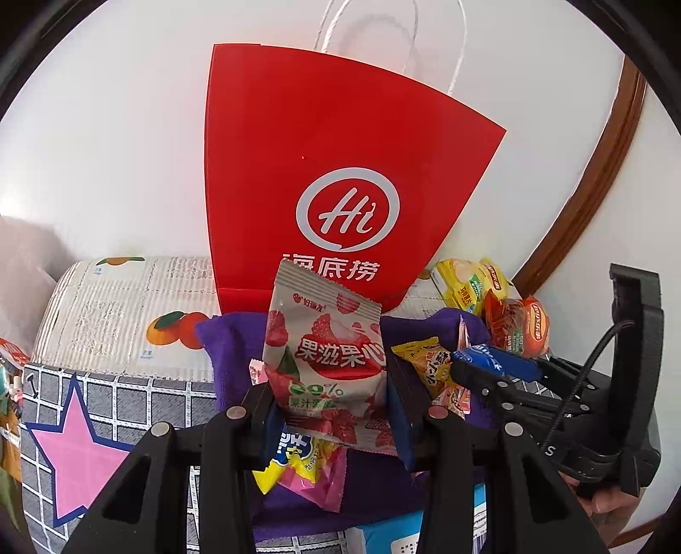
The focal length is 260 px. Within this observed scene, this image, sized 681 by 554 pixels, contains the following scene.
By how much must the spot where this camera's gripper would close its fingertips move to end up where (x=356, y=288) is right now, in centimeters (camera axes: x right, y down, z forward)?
(2.3, -4.3, 15.0)

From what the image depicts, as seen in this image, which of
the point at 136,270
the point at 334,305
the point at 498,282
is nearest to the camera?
the point at 334,305

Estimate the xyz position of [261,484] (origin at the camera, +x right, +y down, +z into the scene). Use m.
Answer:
(-0.057, 0.145, 0.157)

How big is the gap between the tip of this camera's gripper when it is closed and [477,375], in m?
0.102

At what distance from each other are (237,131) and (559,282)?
72.5 cm

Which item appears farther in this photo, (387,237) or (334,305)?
(387,237)

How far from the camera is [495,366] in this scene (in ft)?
0.560

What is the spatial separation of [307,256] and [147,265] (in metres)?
0.244

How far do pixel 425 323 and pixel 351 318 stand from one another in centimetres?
23.0

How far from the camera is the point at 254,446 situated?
0.219 ft

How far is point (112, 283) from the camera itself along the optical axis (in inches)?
10.19

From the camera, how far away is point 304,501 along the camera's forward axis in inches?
6.95

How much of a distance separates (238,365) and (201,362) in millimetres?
54

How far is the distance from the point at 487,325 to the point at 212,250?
0.370 meters

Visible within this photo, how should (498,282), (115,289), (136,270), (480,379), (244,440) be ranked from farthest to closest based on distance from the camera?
(498,282) → (136,270) → (115,289) → (480,379) → (244,440)

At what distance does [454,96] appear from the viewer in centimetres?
22.7

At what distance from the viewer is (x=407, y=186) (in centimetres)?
18.7

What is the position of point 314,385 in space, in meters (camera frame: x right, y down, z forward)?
(-0.007, 0.031, 0.086)

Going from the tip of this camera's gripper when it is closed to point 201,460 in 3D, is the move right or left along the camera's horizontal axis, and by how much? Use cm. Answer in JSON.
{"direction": "left", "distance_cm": 3.6}

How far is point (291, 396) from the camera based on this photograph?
85mm

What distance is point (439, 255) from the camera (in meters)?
0.451

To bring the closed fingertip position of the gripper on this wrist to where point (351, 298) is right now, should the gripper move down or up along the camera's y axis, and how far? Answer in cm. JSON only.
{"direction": "up", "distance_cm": 3.4}

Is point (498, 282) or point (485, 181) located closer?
point (485, 181)

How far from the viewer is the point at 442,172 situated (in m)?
0.180

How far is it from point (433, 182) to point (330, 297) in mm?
143

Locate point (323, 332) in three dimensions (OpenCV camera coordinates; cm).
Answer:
(-0.4, 1.4, 10.2)

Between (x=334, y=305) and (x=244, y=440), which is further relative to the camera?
(x=334, y=305)
